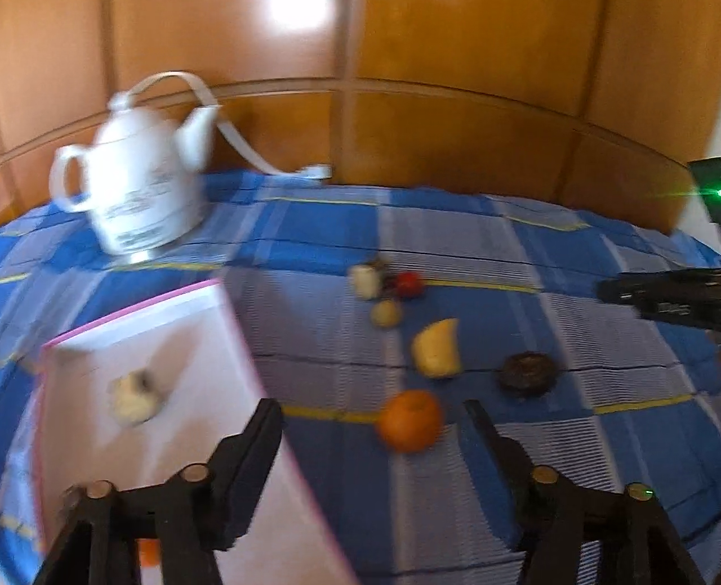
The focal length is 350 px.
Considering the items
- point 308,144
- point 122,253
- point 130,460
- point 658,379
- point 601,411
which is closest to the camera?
point 130,460

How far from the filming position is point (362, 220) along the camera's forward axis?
43.1 cm

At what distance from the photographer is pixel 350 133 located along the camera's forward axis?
1.584 ft

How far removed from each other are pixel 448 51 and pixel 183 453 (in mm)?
547

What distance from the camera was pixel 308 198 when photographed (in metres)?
0.470

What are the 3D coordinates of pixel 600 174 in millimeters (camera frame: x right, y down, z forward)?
(439, -227, 501)

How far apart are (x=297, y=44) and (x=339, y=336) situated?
40.3 cm

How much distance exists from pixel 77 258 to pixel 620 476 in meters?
0.647

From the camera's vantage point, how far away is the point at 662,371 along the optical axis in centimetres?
26.9

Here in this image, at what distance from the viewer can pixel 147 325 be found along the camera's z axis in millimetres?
270

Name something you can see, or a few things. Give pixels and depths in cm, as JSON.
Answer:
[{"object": "round orange mandarin", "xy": [408, 421], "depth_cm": 20.0}, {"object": "white pink-rimmed tray", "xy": [186, 349], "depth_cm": 26.1}, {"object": "blue checked cloth", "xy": [569, 327], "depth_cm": 31.6}]

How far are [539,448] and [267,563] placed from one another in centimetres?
20.4

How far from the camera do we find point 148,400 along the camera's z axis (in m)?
0.201

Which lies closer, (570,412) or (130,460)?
(130,460)

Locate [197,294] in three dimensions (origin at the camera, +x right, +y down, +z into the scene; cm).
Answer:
(-14.3, 0.0, 28.1)

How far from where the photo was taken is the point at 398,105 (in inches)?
17.84

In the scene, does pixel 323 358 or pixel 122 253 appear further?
pixel 122 253

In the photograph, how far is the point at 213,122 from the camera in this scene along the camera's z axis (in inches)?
13.95
